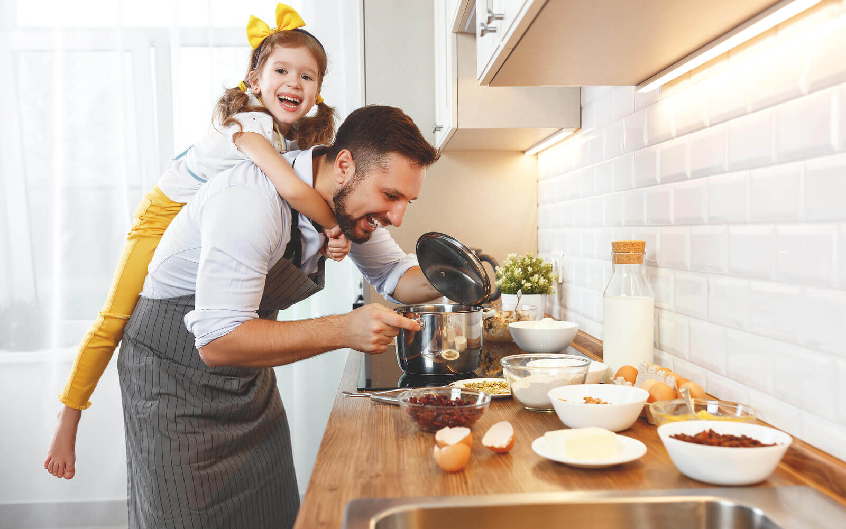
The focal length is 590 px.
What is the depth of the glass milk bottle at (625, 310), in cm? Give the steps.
Edges: (635, 239), (635, 376)
True size ≈ 29.4 cm
Size in pixels = 376 − 239 = 137 px
Depth = focal length × true size ÷ size in pixels = 590 × 29.4 ÷ 137 = 126.6 cm
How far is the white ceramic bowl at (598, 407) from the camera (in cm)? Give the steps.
Edges: (547, 395), (645, 403)
True size ≈ 15.7 cm
Size in pixels = √((645 − 547)² + (403 − 395)²) = 98 px
Depth = focal length × true size ÷ size in pixels = 590 × 15.7 ÷ 98 = 94.5 cm
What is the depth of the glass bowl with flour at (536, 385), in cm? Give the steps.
Edges: (500, 363), (590, 363)
True size ≈ 16.7 cm
Size in pixels = 590 − 500 = 90 px
Depth = focal length × true size ÷ size in pixels = 590 × 16.7 ÷ 90 = 109.5 cm
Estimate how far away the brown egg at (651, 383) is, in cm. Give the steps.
Edges: (640, 387), (663, 383)
True size ≈ 4.3 cm
Size in pixels = √((663 − 640)² + (387 − 383)²) = 23 px
Depth = focal length × true size ÷ size in pixels = 590 × 4.3 ÷ 23 = 110.3 cm
